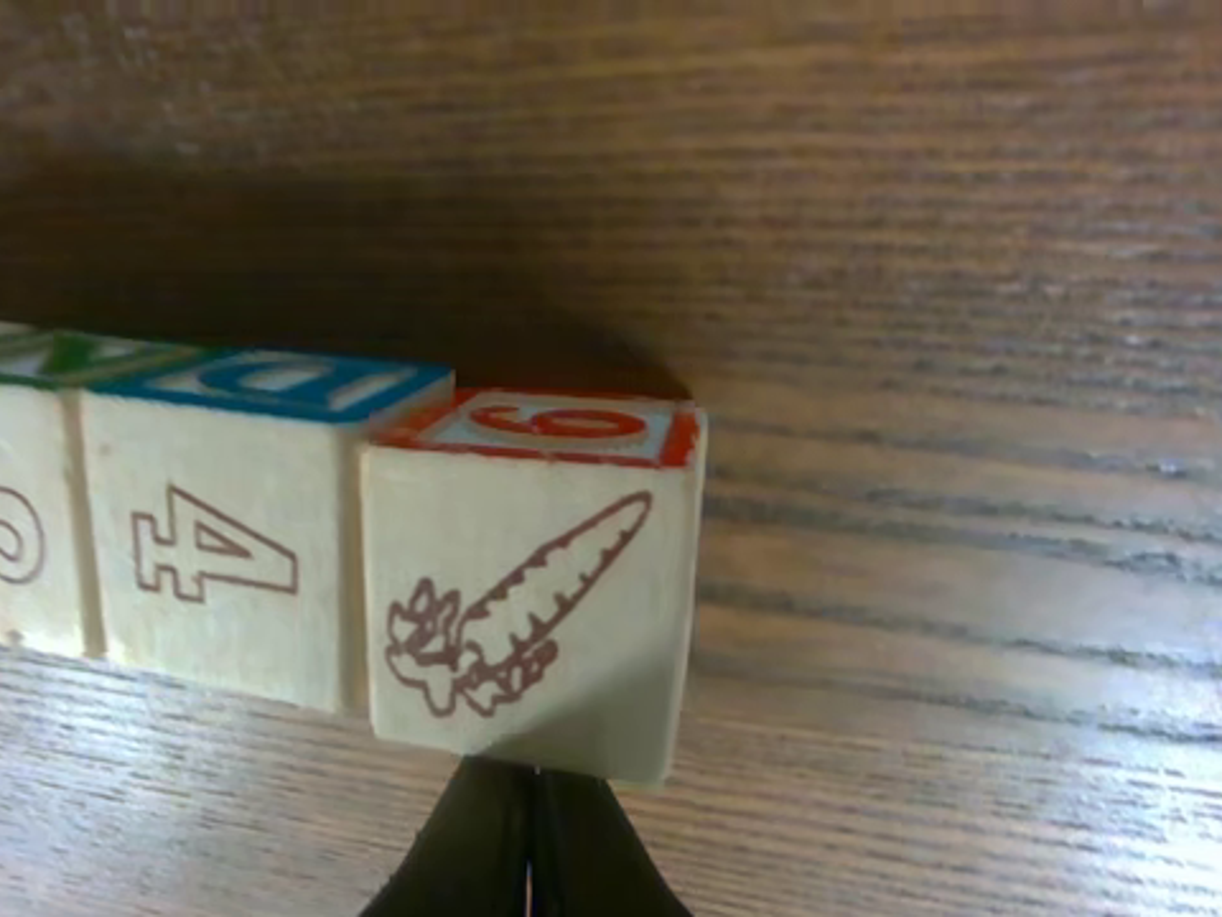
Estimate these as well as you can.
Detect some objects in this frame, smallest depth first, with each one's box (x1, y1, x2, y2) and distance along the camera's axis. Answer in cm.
1. wooden alphabet block: [362, 390, 705, 785], 7.3 cm
2. wooden alphabet block: [81, 349, 451, 711], 7.9 cm

